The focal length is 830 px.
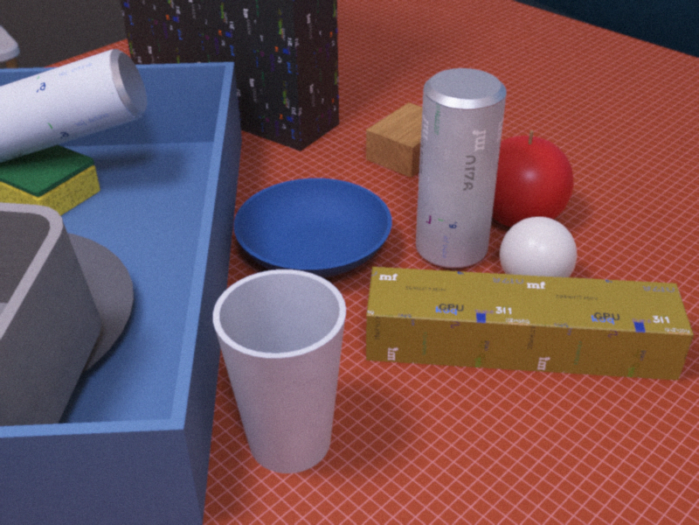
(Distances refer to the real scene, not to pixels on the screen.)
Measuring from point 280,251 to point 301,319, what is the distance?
16.3 centimetres

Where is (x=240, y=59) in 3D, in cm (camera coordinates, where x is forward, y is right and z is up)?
(71.0, -9.3, 17.4)

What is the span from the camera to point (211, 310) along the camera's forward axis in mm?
494

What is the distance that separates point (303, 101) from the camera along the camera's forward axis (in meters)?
0.703

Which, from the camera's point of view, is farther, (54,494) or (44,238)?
(44,238)

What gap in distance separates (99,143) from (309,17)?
22.0 centimetres

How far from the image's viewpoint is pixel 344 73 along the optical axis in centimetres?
85.1

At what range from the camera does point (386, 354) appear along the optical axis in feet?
1.698

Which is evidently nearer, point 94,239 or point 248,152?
point 94,239

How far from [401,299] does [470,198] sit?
0.307 ft

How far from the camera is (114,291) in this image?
0.554m

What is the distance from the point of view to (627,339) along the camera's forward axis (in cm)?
49.0

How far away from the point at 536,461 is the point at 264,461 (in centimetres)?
15.1

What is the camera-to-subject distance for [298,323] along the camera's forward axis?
0.452 m

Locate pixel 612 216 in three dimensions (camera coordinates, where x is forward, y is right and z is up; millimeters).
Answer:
(646, 205, 36)

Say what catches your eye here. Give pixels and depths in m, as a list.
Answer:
- ball [538,248]: 0.541 m
- bowl [313,226]: 0.632 m
- box [527,323]: 0.491 m
- cup [283,382]: 0.400 m

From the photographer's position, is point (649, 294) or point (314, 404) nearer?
point (314, 404)

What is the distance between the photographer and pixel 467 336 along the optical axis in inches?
19.74
